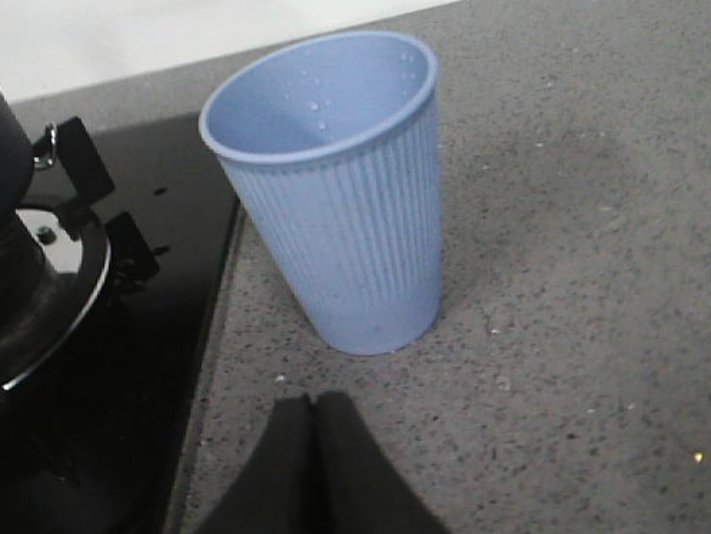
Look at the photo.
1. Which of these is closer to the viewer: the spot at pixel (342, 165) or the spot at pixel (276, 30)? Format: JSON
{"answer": "spot at pixel (342, 165)"}
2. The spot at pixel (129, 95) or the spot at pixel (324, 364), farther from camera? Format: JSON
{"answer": "spot at pixel (129, 95)"}
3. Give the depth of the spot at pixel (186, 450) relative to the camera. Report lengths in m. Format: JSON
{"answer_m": 0.269}
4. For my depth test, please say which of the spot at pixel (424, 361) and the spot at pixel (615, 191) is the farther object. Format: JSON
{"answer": "spot at pixel (615, 191)"}
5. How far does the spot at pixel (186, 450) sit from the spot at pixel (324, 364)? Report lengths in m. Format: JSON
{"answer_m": 0.063}
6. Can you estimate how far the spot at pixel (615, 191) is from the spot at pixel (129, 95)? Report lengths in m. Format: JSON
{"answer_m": 0.365}
